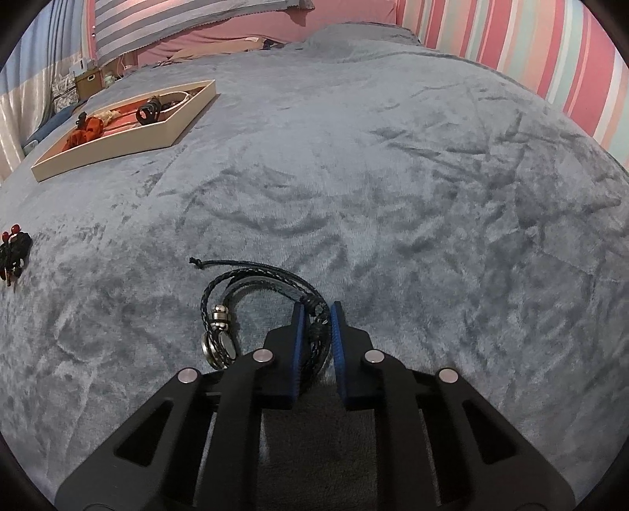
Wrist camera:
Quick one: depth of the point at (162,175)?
18.7 cm
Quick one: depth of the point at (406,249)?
15.3 cm
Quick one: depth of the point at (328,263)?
14.5 cm
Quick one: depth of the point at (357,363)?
7.2 cm
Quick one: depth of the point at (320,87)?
36.8 cm
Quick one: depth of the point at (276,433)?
8.3 cm
